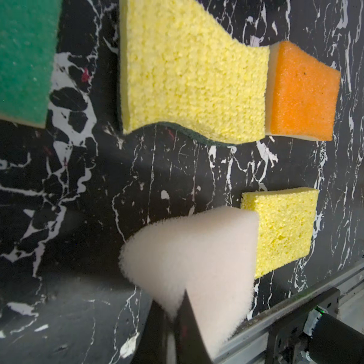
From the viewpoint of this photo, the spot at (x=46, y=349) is 0.112 m away.
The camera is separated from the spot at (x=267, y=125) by 0.179 m.
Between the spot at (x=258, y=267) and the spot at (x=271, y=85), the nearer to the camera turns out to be the spot at (x=271, y=85).
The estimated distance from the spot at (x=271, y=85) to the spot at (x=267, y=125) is 0.031 m.
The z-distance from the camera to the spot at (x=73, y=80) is 0.100 m.
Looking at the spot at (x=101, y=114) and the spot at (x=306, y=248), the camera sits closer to the spot at (x=101, y=114).
